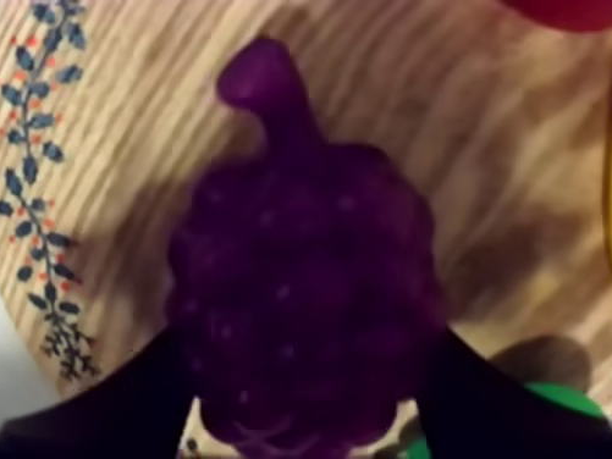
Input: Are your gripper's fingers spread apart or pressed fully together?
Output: They are spread apart, with one on either side of the toy.
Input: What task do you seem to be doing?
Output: I seem to be picking up or placing a toy fruit on a wood-patterned surface.
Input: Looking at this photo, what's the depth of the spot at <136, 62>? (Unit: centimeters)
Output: 11.2
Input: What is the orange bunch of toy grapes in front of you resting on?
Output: The grapes are purple, on a wood-grain surface.
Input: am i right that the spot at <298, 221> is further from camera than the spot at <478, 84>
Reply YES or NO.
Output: NO
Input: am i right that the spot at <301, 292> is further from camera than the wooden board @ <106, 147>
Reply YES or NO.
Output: NO
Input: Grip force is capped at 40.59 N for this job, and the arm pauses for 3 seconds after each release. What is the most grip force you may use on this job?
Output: I may use at most 40.59 N of grip force.
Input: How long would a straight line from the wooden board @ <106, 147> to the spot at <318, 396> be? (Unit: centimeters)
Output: 8.4
